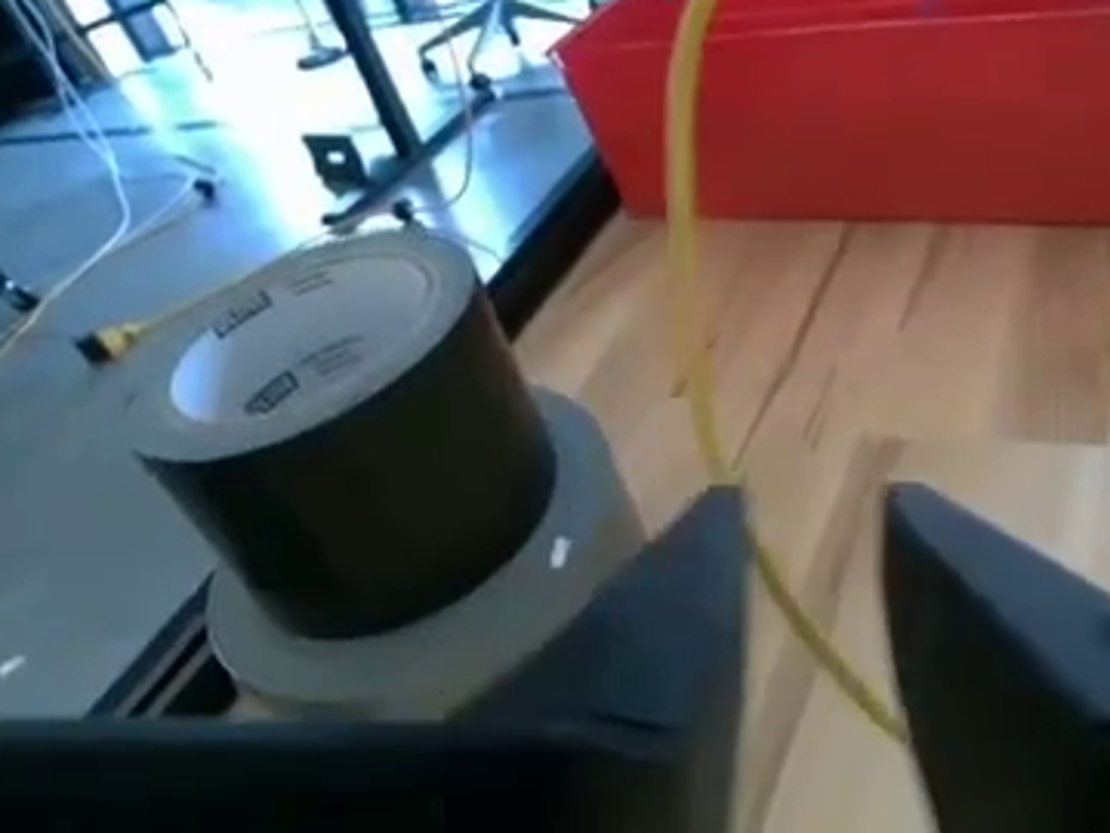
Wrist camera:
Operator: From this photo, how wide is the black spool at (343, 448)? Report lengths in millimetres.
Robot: approximately 97 millimetres
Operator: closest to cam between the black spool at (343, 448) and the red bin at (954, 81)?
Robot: the black spool
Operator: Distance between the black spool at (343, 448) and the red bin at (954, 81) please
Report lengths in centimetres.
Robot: approximately 30.2 centimetres
